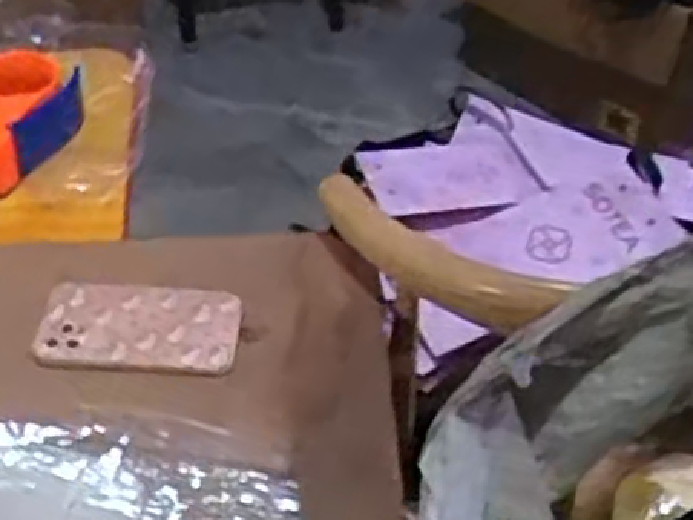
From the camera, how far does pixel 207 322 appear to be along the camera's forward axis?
33.83 inches

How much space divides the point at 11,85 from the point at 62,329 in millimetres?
317

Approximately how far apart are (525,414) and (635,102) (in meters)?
1.249

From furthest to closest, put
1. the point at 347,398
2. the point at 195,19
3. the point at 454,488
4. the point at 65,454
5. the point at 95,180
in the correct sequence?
the point at 195,19, the point at 95,180, the point at 347,398, the point at 65,454, the point at 454,488

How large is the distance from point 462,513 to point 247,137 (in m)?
1.180

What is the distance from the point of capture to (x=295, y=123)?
1795 mm

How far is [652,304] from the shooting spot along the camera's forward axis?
0.783m

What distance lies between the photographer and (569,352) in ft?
2.552

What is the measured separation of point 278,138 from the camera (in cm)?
177.3

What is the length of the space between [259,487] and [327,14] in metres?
1.453

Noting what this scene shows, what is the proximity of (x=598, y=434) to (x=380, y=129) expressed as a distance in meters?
1.143

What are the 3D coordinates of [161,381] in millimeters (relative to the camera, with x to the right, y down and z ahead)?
(-141, 92, 821)

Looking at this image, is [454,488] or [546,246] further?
[546,246]

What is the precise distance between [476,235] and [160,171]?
88.3 cm

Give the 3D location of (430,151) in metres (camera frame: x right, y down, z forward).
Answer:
(0.088, -0.115, 1.142)

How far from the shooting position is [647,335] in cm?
78.5

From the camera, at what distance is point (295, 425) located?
813 mm

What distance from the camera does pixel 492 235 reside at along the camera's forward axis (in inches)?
40.75

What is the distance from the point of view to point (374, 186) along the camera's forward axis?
1087mm

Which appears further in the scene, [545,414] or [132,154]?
[132,154]

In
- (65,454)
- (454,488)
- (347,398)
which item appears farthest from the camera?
(347,398)

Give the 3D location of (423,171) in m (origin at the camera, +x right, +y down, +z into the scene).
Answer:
(0.079, -0.091, 1.108)

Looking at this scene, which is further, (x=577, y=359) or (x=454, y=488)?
(x=577, y=359)
